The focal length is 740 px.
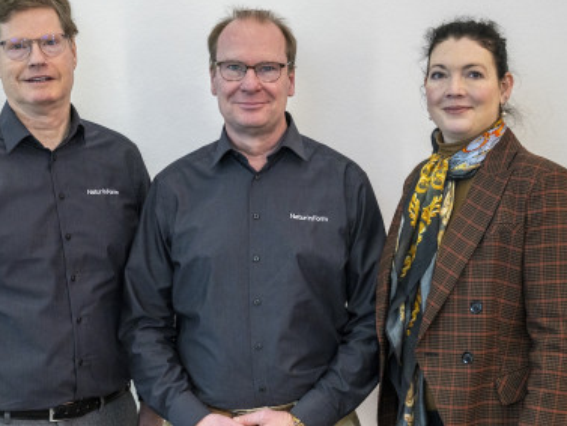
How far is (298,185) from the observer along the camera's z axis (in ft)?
6.54

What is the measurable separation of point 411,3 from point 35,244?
58.1 inches

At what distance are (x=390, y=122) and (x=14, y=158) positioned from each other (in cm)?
125

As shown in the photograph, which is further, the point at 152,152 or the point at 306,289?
the point at 152,152

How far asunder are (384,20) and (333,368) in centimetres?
124

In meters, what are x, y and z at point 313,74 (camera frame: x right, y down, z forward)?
(0.10, -0.48, 2.57)

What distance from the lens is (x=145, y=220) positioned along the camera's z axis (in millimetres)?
2027

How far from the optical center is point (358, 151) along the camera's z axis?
2.58 m

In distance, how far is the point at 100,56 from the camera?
2.52 metres

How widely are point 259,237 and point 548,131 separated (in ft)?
3.74

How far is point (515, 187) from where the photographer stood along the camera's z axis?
172 cm

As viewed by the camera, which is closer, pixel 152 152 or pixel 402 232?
pixel 402 232

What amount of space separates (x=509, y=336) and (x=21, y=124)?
135 cm

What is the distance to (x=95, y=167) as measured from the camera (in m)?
2.06

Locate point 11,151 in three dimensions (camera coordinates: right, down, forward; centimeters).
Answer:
(-73, -17, 196)

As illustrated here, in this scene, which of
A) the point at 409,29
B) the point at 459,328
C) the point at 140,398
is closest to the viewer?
the point at 459,328

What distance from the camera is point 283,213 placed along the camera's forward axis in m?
1.95

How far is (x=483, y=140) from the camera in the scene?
1.81 metres

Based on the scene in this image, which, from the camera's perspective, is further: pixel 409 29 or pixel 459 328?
pixel 409 29

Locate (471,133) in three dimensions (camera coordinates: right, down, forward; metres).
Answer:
(0.45, -0.19, 1.82)

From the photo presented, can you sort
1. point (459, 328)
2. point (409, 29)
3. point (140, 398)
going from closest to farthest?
1. point (459, 328)
2. point (140, 398)
3. point (409, 29)

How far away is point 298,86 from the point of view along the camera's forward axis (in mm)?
2581

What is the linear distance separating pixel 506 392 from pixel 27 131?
1.36m
